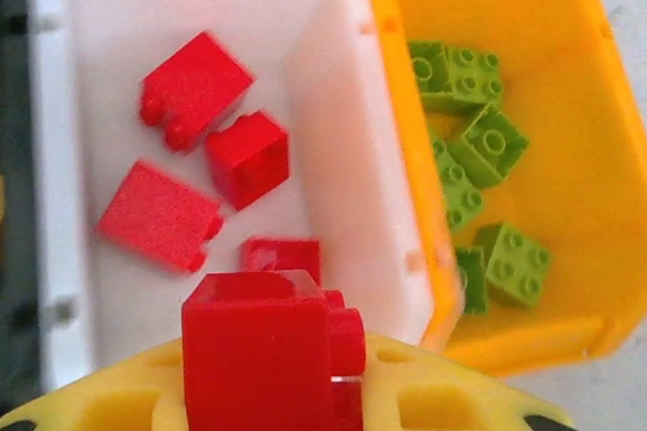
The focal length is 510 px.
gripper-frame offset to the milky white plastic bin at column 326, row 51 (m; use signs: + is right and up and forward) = (0.022, 0.023, 0.145)
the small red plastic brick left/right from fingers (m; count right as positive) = -0.002
